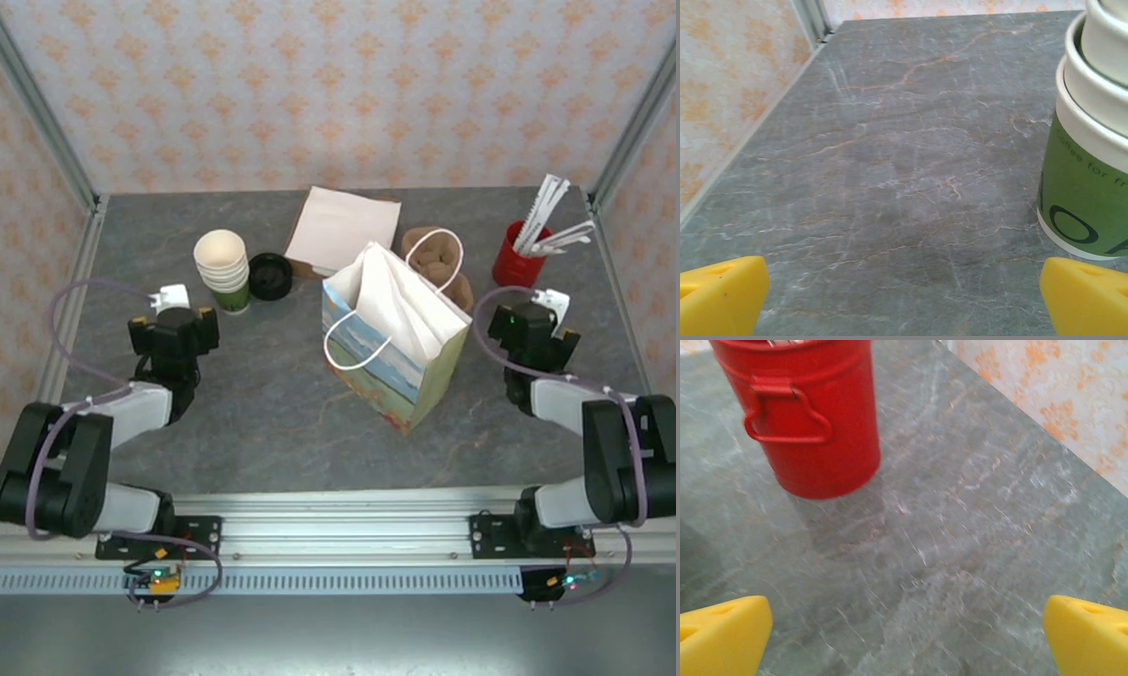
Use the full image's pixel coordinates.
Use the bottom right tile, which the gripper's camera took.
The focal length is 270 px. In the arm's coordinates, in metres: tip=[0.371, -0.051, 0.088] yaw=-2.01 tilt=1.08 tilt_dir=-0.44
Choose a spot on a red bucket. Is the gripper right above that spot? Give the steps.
Red bucket: pixel (806, 417)
Going straight down, the gripper lands at: (908, 645)
Error right in the image ≈ -0.055 m
Error up in the image ≈ 0.098 m
Image right, in the arm's axes = (cos(yaw), sin(yaw)) = (cos(-2.01), sin(-2.01)) = (-0.425, -0.905)
Image up, in the arm's axes = (-sin(yaw), cos(yaw)) = (0.905, -0.425)
Move = error right * image right + error up * image up = -0.055 * (-0.425, -0.905) + 0.098 * (0.905, -0.425) = (0.112, 0.008) m
Target = tip + move = (0.371, -0.051) + (0.112, 0.008) = (0.483, -0.043) m
Length of the move = sqrt(0.112^2 + 0.008^2) = 0.112 m
Lined up (within 0.02 m)? 0.112 >= 0.02, so no
